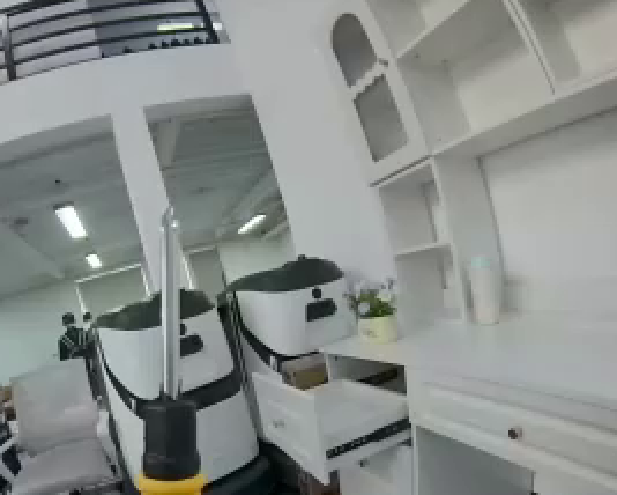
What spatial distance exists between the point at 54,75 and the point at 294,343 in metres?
2.251

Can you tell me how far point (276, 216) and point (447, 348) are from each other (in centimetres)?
439.9

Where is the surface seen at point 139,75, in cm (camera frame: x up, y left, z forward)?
(122.0, 101.2, 222.0)

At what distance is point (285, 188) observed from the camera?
7.945 feet

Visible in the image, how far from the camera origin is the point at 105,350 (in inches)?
48.44

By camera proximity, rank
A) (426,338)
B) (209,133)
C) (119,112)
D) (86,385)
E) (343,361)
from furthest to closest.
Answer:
(209,133), (119,112), (86,385), (343,361), (426,338)

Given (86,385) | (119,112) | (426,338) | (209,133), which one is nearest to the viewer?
(426,338)

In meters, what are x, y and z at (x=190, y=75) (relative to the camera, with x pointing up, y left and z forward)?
(1.225, 0.718, 2.395)

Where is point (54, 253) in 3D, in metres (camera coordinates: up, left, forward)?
(0.126, 3.019, 3.629)

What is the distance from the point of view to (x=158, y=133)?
9.350ft

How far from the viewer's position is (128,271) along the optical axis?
13.527 feet

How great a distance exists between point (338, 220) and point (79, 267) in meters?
3.486

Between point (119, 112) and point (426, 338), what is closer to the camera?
point (426, 338)

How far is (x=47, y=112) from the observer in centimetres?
188.4

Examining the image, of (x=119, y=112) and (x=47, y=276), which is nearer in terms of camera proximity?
(x=119, y=112)

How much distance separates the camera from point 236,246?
16.184 ft

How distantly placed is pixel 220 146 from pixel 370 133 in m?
2.764

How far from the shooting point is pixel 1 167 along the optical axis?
2269mm

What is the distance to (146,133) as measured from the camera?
2.163 m

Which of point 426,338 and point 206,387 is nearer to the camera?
point 426,338

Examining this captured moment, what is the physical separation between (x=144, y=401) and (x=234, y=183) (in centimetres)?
416.1

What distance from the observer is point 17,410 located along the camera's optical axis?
1.193m

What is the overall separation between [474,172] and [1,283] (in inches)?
187.04
